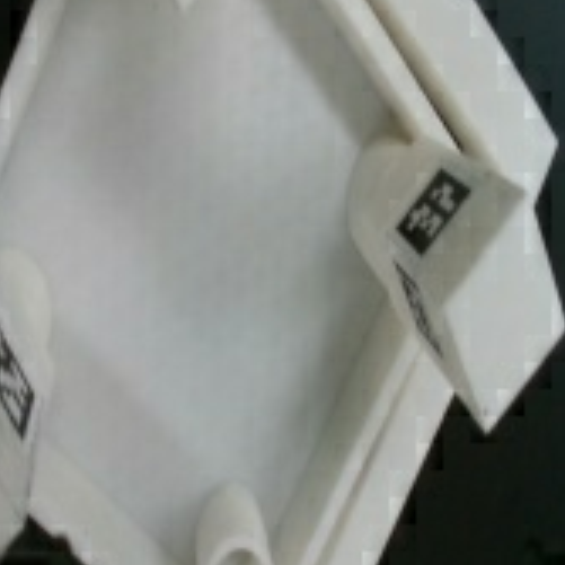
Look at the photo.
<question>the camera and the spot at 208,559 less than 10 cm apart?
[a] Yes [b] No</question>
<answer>[b]</answer>
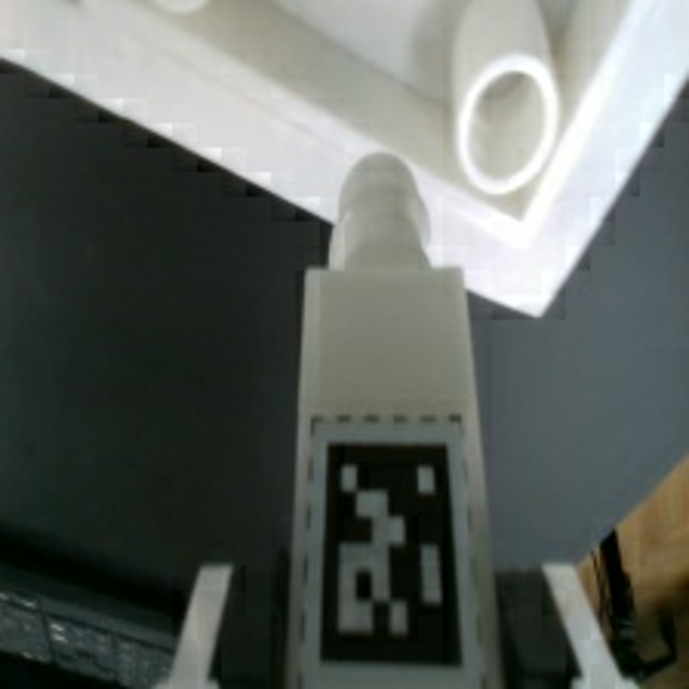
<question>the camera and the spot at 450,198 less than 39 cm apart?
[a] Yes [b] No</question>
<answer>[a]</answer>
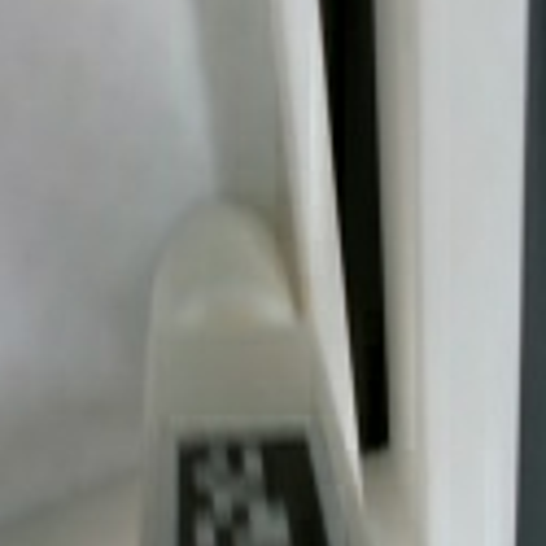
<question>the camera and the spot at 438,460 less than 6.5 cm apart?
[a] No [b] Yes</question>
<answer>[a]</answer>
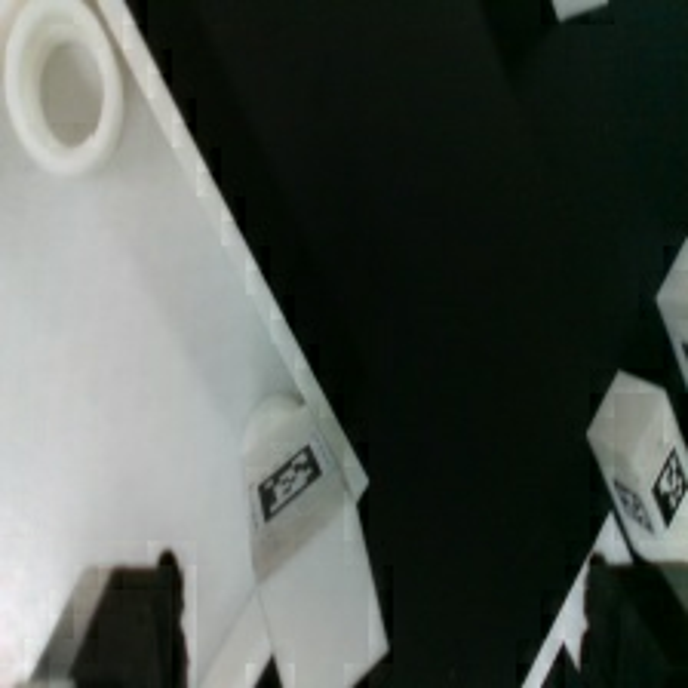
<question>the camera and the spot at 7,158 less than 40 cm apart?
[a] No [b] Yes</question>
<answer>[b]</answer>
